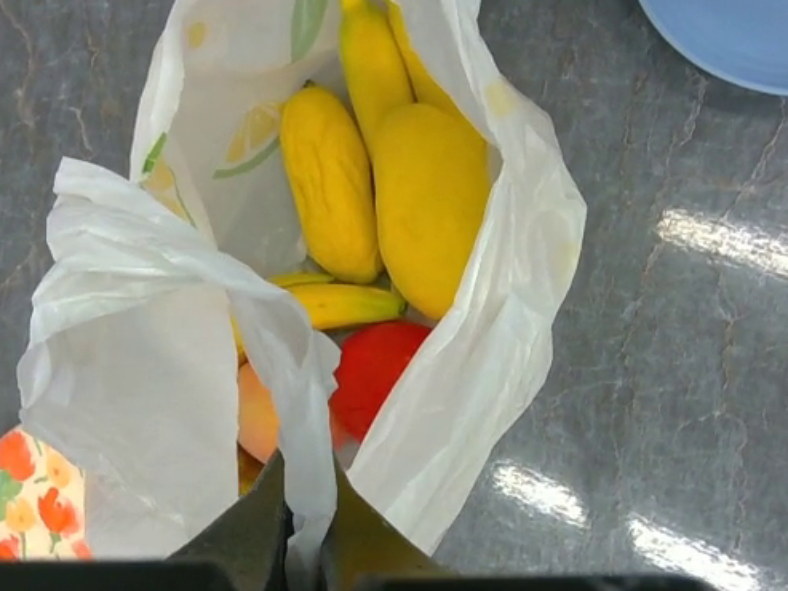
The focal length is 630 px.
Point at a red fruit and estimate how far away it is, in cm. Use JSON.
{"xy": [378, 352], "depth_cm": 33.7}
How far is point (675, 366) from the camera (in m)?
0.351
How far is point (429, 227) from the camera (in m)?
0.314
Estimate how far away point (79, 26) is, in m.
0.484
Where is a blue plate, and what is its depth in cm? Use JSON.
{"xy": [747, 32], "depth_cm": 31.9}
